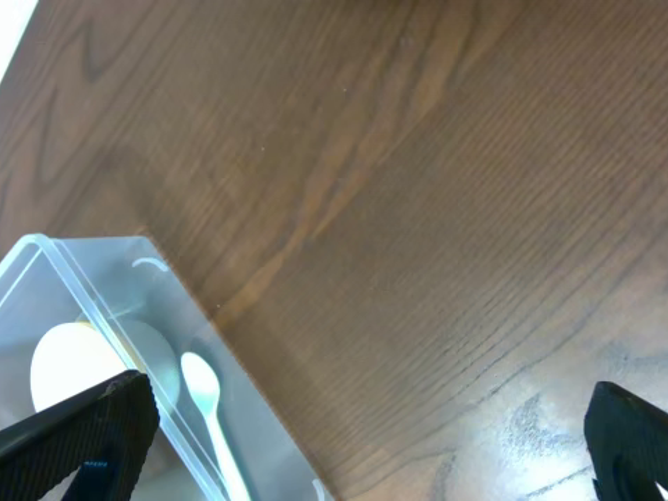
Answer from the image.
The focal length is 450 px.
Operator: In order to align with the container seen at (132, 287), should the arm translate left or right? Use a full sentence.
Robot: To reach the container seen at (132, 287), the hand has to go left.
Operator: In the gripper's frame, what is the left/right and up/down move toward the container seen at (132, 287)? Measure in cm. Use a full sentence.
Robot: Aligning the claw with the container seen at (132, 287) in the gripper's frame takes 21.1 cm to the left and 12.9 cm down.
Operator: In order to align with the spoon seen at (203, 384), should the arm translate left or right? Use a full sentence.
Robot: To reach the spoon seen at (203, 384), the hand has to go left.
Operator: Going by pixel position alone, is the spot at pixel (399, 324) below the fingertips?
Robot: No.
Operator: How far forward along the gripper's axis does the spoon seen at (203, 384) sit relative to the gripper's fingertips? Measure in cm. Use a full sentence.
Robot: The approach depth from the fingertips to the spoon seen at (203, 384) is about 23.1 cm.
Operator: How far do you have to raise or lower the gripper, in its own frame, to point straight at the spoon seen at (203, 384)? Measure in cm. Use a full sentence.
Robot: In the gripper's own frame, the vertical correction needed to align with the spoon seen at (203, 384) is 19.7 cm down.
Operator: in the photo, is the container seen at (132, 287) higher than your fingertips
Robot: Yes.
